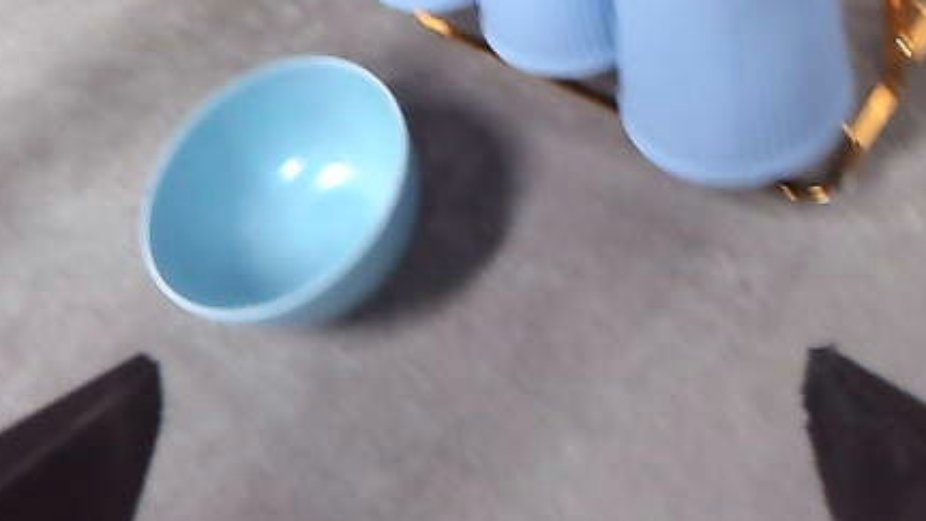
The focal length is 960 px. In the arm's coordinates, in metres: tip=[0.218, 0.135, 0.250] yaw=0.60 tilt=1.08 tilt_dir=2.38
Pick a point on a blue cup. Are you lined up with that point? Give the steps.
Blue cup: at (734, 58)
Where the gripper would land if lowered straight down: below the picture
Gap right in the picture ≈ 0.036 m
Gap up in the picture ≈ 0.151 m
Picture right, in the arm's axes = (cos(yaw), sin(yaw)) = (cos(0.60), sin(0.60)) = (0.825, 0.565)
Picture up, in the arm's axes = (-sin(yaw), cos(yaw)) = (-0.565, 0.825)
Move = gap right · picture right + gap up · picture up = 0.036 · (0.825, 0.565) + 0.151 · (-0.565, 0.825) = (-0.056, 0.145) m
New position = tip + move = (0.218, 0.135) + (-0.056, 0.145) = (0.162, 0.280) m
Distance to move = √((-0.056)² + 0.145²) = 0.155 m
Lined up (within 0.02 m)? 0.155 ≥ 0.02, so no
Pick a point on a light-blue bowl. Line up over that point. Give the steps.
Light-blue bowl: at (281, 198)
Where the gripper would land if lowered straight down: below the picture
Gap right in the picture ≈ -0.173 m
Gap up in the picture ≈ 0.202 m
Picture right, in the arm's axes = (cos(yaw), sin(yaw)) = (cos(0.60), sin(0.60)) = (0.825, 0.565)
Picture up, in the arm's axes = (-sin(yaw), cos(yaw)) = (-0.565, 0.825)
Move = gap right · picture right + gap up · picture up = -0.173 · (0.825, 0.565) + 0.202 · (-0.565, 0.825) = (-0.257, 0.069) m
New position = tip + move = (0.218, 0.135) + (-0.257, 0.069) = (-0.039, 0.204) m
Distance to move = √((-0.257)² + 0.069²) = 0.266 m
Already lined up (within 0.02 m)? 0.266 ≥ 0.02, so no
